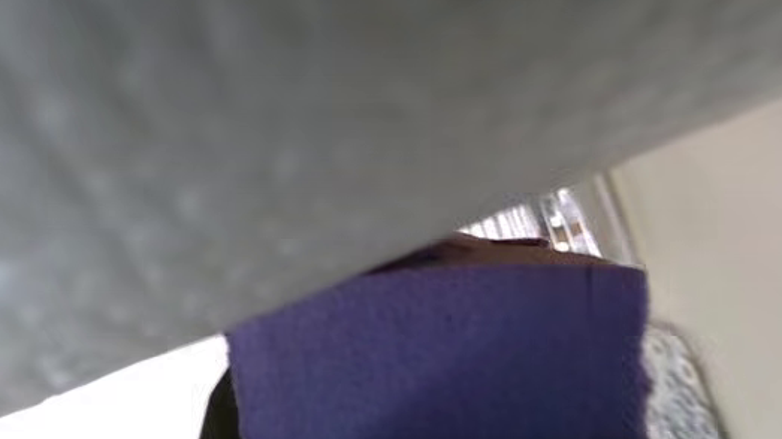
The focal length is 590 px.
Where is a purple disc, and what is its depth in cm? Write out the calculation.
Position in the image: (438, 426)
Edge pixels: (239, 418), (643, 418)
Span in the image = 643 - 239 = 404 px
True span ≈ 4.2 cm
Depth = focal length * true span / span in the image = 590 * 4.2 / 404 = 6.1 cm
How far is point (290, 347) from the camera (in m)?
0.06
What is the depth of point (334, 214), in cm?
5.1
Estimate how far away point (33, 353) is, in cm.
5.5
